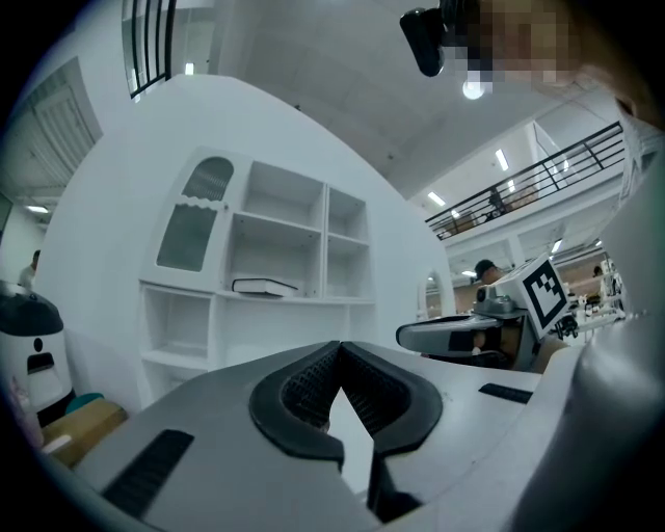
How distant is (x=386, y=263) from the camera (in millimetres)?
1253

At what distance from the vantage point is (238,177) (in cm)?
57.2

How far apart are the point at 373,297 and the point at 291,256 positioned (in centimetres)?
50.5

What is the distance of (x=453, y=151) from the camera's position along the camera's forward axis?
2.880m

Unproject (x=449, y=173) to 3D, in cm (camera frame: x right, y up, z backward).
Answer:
(321.5, 264.3, -353.4)

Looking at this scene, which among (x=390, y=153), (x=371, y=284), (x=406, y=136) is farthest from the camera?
(x=390, y=153)

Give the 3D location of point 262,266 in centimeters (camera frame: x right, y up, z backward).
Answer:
(-38.8, -0.5, -78.0)

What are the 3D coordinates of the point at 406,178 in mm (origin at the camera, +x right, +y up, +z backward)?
(2107, 2623, -4136)

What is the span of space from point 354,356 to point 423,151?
5397mm

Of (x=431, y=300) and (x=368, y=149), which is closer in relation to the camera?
(x=431, y=300)

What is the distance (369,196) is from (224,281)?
1.332 metres

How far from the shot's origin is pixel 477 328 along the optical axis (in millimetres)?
108

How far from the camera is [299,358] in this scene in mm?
81

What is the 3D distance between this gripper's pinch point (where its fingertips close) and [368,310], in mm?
763

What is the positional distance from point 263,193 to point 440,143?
4820mm

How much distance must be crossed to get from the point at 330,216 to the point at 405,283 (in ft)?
2.836

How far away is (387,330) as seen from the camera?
1.085 metres

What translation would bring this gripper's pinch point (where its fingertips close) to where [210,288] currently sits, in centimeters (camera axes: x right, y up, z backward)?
(-42.8, -2.3, -33.1)

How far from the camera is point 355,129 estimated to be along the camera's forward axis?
10.907ft

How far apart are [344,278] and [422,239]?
127.2cm

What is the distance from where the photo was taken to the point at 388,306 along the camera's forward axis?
1.145 meters

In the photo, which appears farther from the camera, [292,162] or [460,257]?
[460,257]

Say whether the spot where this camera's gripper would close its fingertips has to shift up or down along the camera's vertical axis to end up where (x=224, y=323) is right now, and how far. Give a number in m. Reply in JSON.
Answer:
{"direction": "down", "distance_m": 0.222}

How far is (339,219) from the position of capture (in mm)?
1103

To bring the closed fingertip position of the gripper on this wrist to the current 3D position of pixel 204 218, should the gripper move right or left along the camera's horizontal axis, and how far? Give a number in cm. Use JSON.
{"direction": "left", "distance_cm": 50.8}

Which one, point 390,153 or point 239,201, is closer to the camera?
point 239,201

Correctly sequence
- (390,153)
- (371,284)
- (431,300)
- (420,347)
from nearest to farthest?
(420,347) < (371,284) < (431,300) < (390,153)
